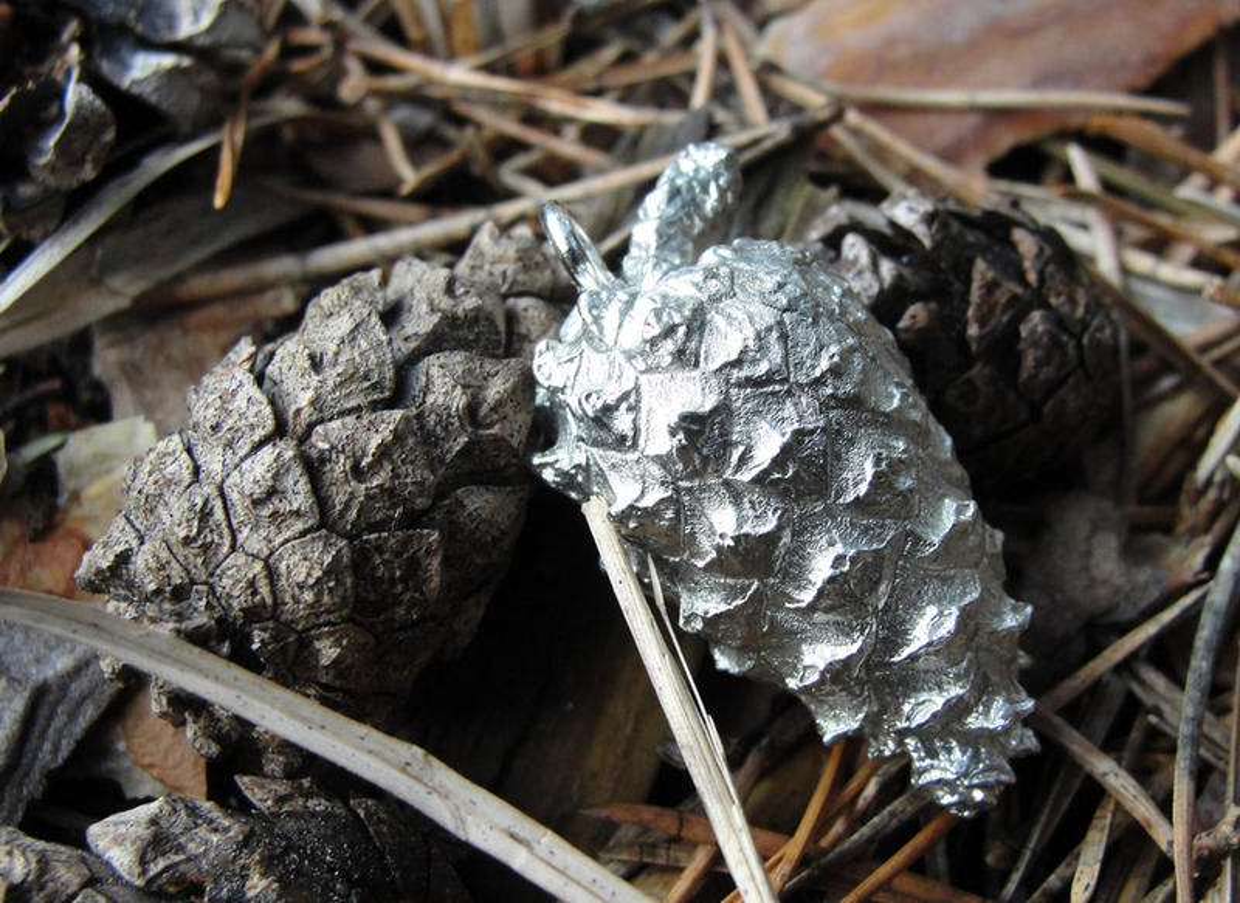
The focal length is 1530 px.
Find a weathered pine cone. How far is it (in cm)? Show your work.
Location: (343, 487)
Opposite edges: (161, 710), (538, 245)
Apparent span = √((538 - 161)² + (710 - 245)²) = 599 px
Real span ≈ 3.3 cm
Depth = focal length · real span / apparent span = 1530 · 3.3 / 599 = 8.4 cm
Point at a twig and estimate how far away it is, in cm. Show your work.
Location: (447, 222)
Opposite edges: (161, 302), (825, 116)
Apparent span = √((825 - 161)² + (302 - 116)²) = 690 px
Real span ≈ 4.8 cm
Depth = focal length · real span / apparent span = 1530 · 4.8 / 690 = 10.6 cm
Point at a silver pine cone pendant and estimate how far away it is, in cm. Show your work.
Location: (785, 484)
Opposite edges: (557, 209), (998, 790)
Apparent span = √((998 - 557)² + (790 - 209)²) = 729 px
Real span ≈ 4.0 cm
Depth = focal length · real span / apparent span = 1530 · 4.0 / 729 = 8.4 cm
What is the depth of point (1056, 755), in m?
0.093
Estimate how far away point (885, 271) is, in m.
0.095
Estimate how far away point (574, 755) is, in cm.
9.4
